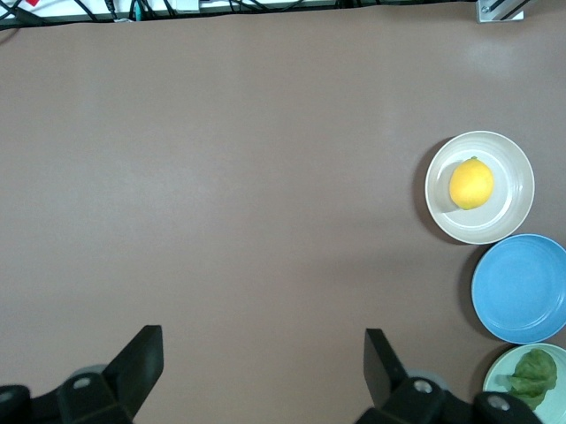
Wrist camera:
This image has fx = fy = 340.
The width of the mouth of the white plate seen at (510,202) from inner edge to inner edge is 18.2 cm.
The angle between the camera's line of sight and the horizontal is 87°.
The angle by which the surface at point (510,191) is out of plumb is 78°.
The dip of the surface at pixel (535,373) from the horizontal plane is 28°.
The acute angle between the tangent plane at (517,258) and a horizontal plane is 2°.
